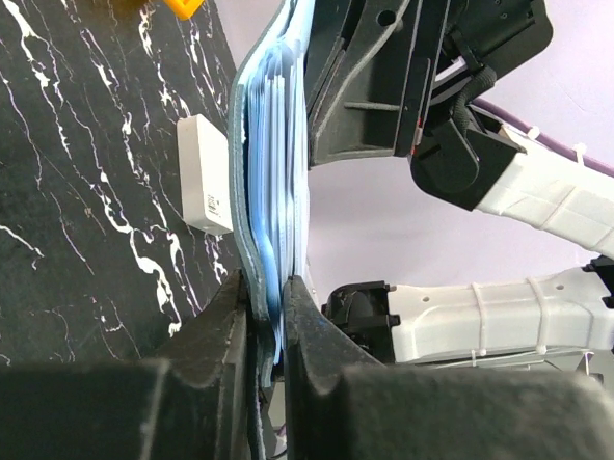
<question>The point at (293, 203) or the point at (544, 280): which one is farther away from the camera?</question>
<answer>The point at (544, 280) is further away.</answer>
<question>Kindly provide the distance between the point at (468, 348) and the point at (611, 176). In inches, please.</question>
<answer>Best guess: 7.6 inches.</answer>
<question>Which has the larger depth value, the point at (31, 123) or the point at (611, 176)?</question>
<answer>Farther: the point at (611, 176)</answer>
<question>What depth does the camera see the point at (404, 45) at (inches)?</question>
<answer>Maybe 8.7 inches.</answer>
<question>Depth of the point at (74, 44) from the viewer (inches)?</question>
<answer>11.3 inches or so.</answer>
<question>how far apart the point at (31, 123) and the point at (404, 45)
In inches, please.</question>
<answer>roughly 8.0 inches</answer>
